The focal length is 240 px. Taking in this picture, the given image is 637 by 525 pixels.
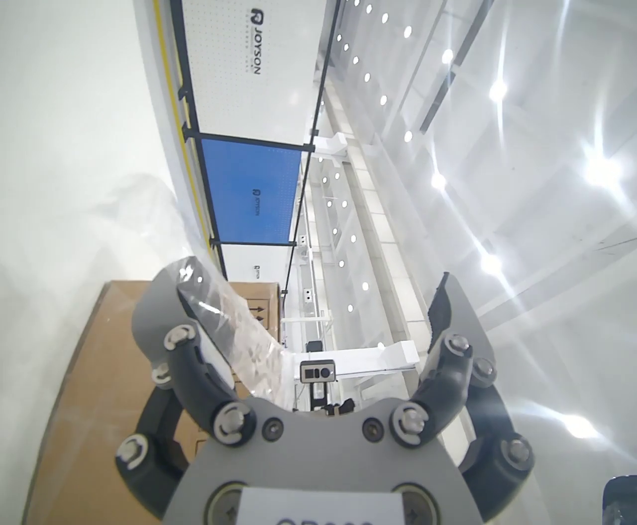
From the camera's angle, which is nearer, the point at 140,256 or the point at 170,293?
the point at 170,293

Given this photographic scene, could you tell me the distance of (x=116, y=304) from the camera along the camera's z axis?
0.693ft

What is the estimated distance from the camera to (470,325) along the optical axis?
8.9 cm

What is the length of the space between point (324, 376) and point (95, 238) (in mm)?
385

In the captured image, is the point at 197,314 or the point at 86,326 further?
the point at 86,326

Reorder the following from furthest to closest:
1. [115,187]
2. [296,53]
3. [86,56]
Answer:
[296,53] → [115,187] → [86,56]

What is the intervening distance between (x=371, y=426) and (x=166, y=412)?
0.219 ft

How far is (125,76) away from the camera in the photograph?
0.721ft

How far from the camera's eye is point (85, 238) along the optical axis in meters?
0.188

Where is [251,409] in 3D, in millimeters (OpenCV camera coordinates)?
(-20, 40, 63)

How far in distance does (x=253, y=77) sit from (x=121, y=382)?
2.275 m

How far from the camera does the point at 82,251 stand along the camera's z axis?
18.6 cm

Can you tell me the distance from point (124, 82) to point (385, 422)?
34.8 centimetres

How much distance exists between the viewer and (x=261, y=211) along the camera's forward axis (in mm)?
2857

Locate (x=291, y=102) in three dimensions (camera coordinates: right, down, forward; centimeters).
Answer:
(-28.4, -135.6, 197.3)

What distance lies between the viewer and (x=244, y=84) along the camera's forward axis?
1824 millimetres

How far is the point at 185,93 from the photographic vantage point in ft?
5.963

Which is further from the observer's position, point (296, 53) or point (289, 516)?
point (296, 53)

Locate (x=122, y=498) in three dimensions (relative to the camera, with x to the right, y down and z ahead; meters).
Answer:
(-0.129, 0.150, 0.134)

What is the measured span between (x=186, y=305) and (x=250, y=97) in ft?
7.709

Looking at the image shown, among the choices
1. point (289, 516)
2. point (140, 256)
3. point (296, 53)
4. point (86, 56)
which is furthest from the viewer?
point (296, 53)

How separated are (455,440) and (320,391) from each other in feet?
21.219

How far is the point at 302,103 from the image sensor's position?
1.988m
